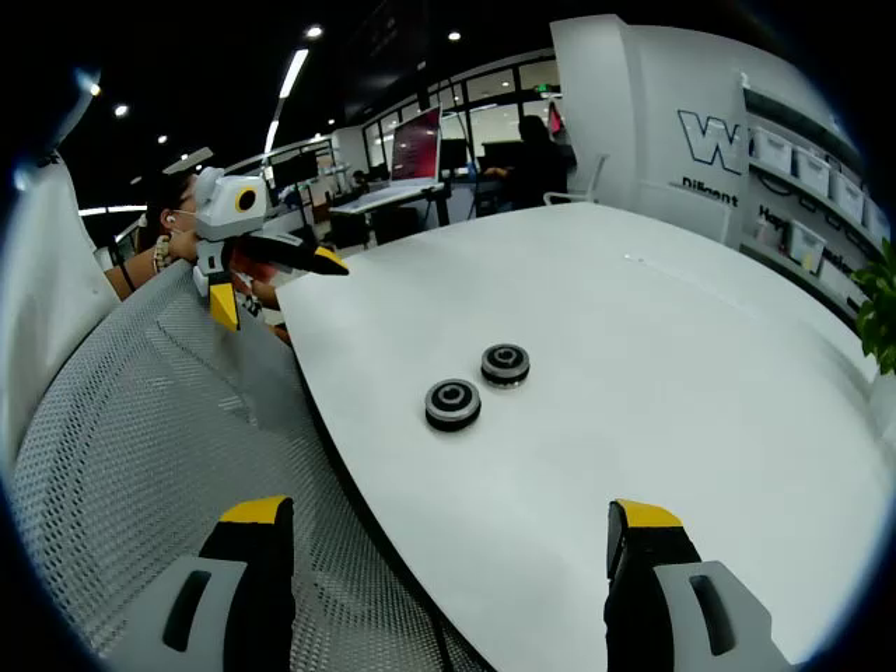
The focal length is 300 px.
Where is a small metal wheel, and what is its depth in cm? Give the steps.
Pixel: (452, 399)
Endpoints: (426, 405), (480, 405)
Apparent size = 480 − 426 = 54 px
Real size ≈ 4.1 cm
Distance from the camera = focal length × real size / apparent size = 300 × 4.1 / 54 = 22.8 cm
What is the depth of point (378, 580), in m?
0.14
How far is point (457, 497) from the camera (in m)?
0.17
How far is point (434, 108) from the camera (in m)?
0.54
